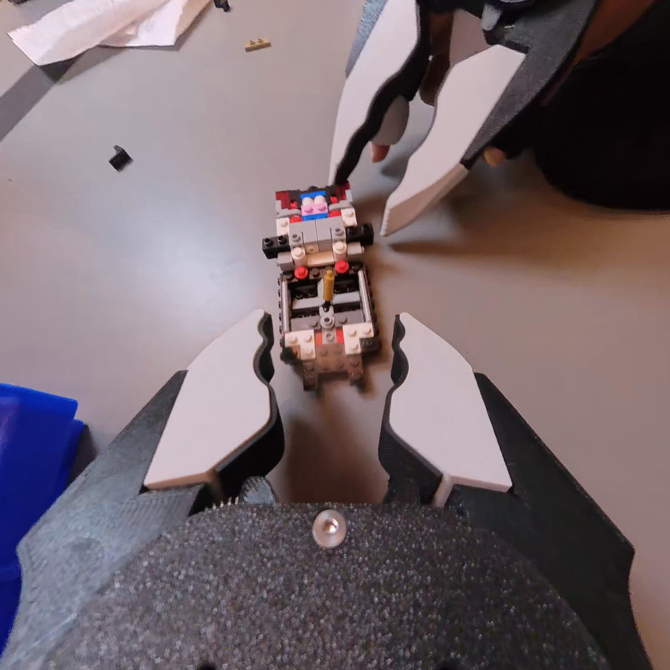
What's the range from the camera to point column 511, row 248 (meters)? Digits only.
0.18
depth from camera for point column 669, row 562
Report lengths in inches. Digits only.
5
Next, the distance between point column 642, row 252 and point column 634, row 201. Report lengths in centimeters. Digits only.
3
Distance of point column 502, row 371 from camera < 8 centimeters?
no
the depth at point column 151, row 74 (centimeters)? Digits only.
27
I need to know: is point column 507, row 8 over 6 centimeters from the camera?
yes
